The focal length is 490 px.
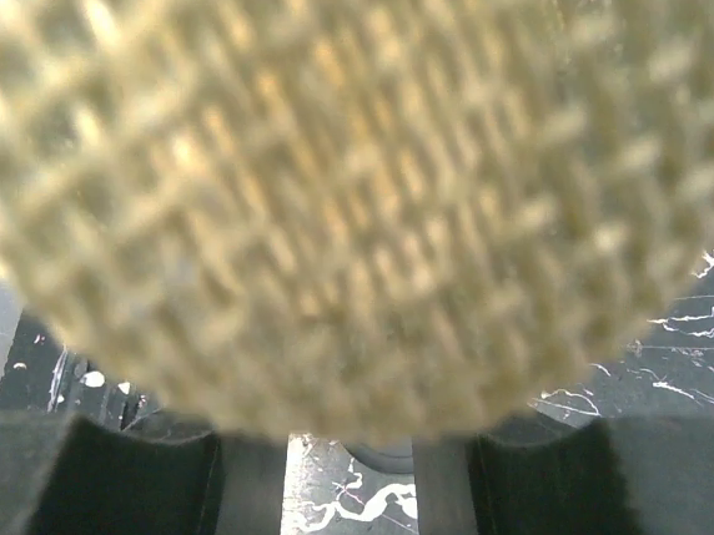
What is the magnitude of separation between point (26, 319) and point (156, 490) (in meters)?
0.50

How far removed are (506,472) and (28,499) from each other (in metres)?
0.03

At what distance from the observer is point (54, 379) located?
1.353 ft

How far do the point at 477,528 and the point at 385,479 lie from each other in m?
0.03

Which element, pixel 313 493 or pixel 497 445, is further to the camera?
pixel 313 493

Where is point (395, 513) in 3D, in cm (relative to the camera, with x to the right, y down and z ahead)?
(0.5, 2.9, 5.8)

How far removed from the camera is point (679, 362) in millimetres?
359

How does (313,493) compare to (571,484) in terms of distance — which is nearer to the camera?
(571,484)

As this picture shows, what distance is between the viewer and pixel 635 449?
0.03 m

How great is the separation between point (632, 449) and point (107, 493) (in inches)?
1.37

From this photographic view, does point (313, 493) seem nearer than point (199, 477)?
No

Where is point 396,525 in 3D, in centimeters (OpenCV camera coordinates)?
(0.5, 3.3, 6.3)

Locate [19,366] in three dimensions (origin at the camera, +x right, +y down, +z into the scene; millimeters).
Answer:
(-294, 86, 421)

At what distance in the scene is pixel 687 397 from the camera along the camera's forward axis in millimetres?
349

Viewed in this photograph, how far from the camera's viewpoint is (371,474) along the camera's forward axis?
35.1 cm

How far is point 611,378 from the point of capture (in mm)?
361

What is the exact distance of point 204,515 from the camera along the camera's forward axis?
3.0cm

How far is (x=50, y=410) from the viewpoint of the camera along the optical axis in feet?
1.32

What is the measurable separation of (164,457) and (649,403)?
0.40 metres

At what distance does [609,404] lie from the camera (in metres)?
0.35
